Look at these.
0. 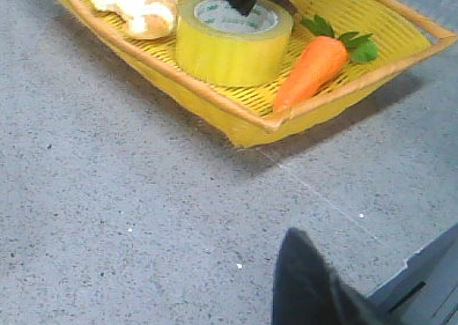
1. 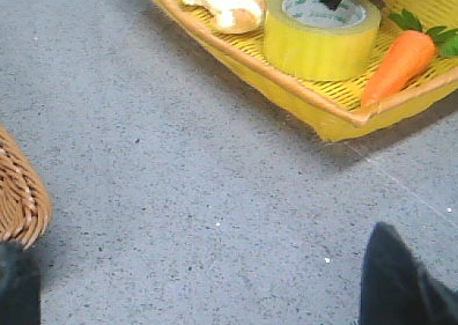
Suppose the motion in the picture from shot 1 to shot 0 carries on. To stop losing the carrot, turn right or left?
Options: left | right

left

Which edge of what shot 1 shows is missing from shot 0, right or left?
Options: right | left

left

